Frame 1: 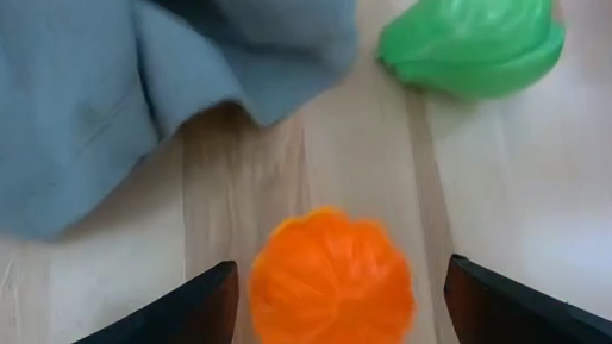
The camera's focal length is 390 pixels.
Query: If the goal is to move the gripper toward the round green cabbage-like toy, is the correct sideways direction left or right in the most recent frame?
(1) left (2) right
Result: (2) right
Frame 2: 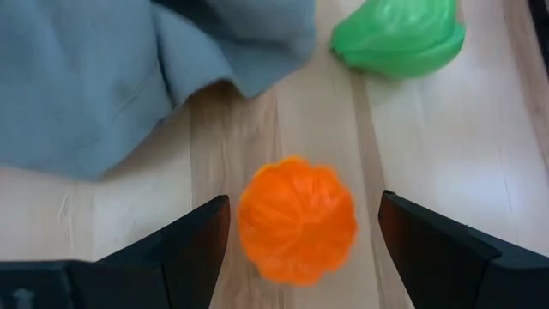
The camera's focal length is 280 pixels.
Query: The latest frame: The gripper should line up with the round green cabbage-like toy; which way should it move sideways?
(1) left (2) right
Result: (2) right
